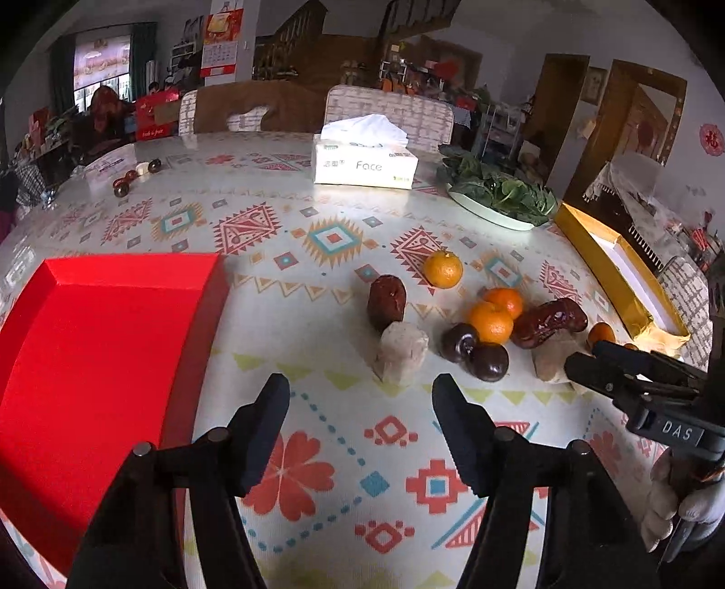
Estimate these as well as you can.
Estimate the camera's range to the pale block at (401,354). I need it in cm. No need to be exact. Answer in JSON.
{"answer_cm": 15}
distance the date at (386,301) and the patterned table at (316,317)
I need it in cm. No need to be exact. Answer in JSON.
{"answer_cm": 5}
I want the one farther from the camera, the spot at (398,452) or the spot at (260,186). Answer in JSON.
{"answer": "spot at (260,186)"}
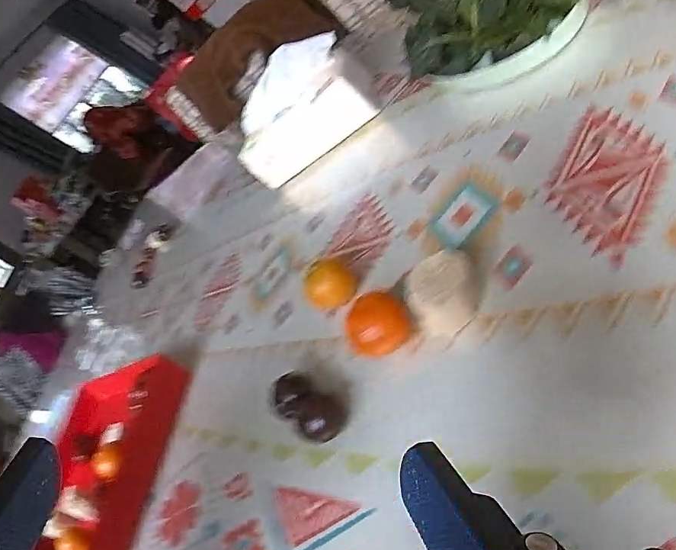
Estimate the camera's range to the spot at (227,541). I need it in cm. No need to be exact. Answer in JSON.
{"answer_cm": 25}
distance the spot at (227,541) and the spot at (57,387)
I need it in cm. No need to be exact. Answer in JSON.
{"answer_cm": 71}
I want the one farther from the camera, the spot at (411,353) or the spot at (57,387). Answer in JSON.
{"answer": "spot at (57,387)"}
